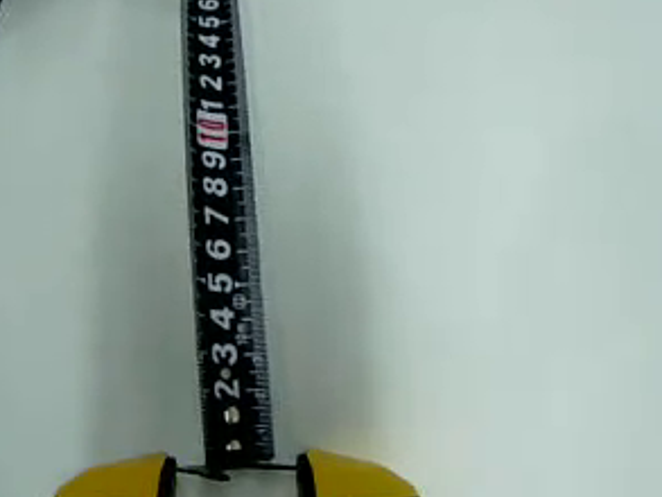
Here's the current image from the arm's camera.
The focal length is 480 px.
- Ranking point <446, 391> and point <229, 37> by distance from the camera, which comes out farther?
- Point <229, 37>.
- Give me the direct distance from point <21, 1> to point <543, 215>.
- Approx. 28.0 cm.
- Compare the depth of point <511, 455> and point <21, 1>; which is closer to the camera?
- Point <511, 455>.
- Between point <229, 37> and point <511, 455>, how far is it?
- Approx. 16.9 cm.
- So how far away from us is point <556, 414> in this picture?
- Approx. 12.5 cm.
